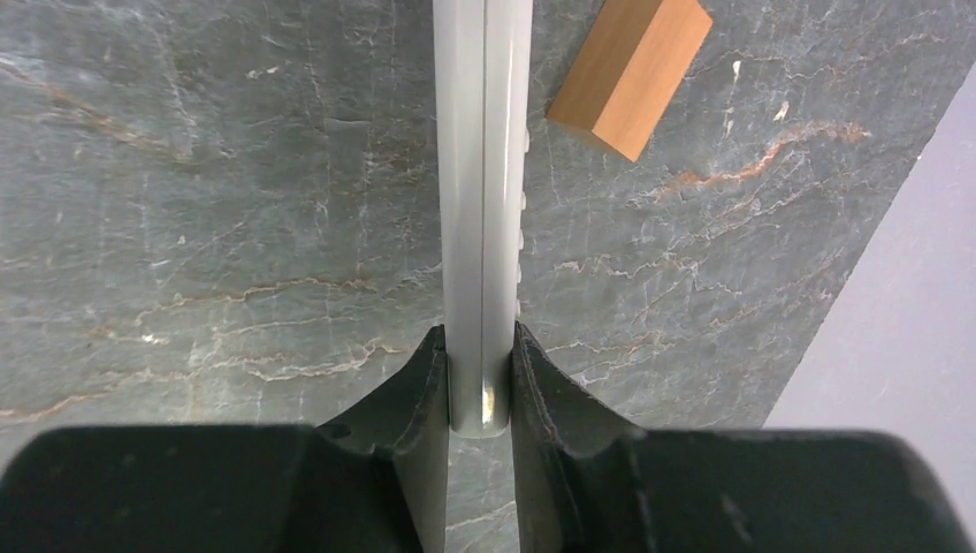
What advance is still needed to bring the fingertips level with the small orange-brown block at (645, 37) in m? 0.068
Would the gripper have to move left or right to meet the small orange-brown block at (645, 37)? right
